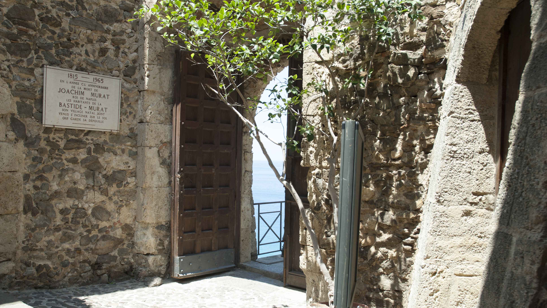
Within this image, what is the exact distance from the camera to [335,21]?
111 inches

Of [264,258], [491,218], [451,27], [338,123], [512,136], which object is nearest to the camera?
[512,136]

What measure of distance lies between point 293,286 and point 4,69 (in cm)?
361

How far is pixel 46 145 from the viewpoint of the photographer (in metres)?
3.97

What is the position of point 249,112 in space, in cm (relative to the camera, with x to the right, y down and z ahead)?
(-20, -34, 332)

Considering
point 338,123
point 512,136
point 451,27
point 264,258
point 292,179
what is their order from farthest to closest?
point 264,258
point 292,179
point 338,123
point 451,27
point 512,136

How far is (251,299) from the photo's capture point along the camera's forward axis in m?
3.98

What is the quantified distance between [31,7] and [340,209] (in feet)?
12.3

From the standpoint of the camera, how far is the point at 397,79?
9.05 ft

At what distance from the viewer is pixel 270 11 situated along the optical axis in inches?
114

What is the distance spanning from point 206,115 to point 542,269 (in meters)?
4.23

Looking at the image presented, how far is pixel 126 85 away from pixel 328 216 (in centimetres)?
279

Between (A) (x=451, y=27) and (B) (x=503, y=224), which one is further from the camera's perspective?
(A) (x=451, y=27)

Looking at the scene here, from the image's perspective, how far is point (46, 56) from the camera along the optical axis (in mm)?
3957

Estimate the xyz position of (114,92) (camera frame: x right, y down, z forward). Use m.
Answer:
(-1.76, -0.68, 4.39)

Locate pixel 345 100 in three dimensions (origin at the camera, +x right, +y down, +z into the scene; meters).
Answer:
(0.55, -0.41, 3.04)

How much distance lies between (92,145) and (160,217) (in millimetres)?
1081

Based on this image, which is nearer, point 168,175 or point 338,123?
point 338,123

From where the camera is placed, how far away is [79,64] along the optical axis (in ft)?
13.7

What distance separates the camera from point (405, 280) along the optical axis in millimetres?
2699

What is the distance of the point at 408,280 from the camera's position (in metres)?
2.67

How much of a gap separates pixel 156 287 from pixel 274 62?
2.84 m

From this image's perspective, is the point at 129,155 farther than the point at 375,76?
Yes
